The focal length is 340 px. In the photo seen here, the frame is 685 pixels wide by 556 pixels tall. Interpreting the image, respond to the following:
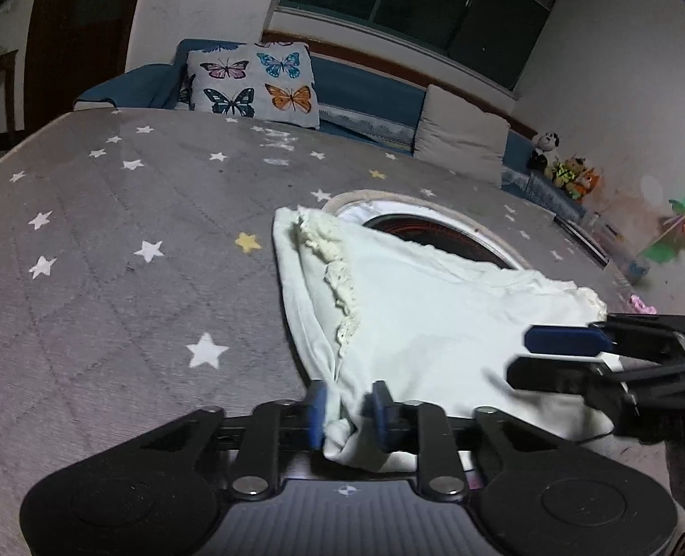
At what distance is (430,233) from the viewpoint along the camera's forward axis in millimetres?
371

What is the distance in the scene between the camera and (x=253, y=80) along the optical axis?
1284mm

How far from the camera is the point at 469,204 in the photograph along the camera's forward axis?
480mm

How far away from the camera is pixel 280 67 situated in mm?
1340

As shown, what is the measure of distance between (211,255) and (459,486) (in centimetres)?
21.9

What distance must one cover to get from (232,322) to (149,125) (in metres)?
0.376

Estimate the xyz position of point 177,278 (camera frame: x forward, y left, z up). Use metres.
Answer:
(0.204, 0.109, 0.002)

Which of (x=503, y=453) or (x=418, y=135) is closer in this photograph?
(x=503, y=453)

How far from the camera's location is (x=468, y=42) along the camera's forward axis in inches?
83.73

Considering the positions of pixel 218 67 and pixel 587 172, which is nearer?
pixel 218 67

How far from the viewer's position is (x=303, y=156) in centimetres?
41.4

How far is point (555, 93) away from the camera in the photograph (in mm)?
1924

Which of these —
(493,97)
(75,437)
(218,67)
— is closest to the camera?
(75,437)

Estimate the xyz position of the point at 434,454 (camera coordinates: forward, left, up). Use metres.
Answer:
(0.071, -0.022, -0.042)

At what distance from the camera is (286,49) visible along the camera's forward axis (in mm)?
1349

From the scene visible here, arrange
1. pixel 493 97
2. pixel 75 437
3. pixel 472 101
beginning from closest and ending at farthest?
pixel 75 437
pixel 472 101
pixel 493 97

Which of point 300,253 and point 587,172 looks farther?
point 587,172

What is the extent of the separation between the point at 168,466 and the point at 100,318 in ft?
0.485

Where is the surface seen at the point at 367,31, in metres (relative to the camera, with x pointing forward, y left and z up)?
(1.931, -0.169, 1.790)

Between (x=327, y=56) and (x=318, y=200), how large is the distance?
186.4cm

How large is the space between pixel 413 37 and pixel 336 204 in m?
2.586

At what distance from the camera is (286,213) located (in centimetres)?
29.2

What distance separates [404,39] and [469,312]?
255.6 cm
